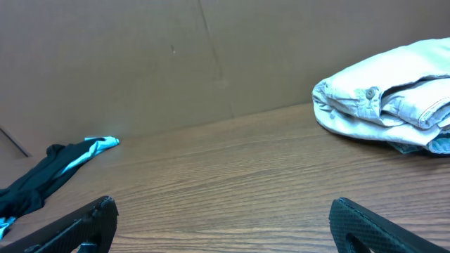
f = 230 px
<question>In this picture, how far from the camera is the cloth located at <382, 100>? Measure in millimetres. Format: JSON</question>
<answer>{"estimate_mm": 343}</answer>
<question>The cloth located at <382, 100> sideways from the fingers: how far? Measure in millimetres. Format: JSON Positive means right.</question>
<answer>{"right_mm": 240}</answer>
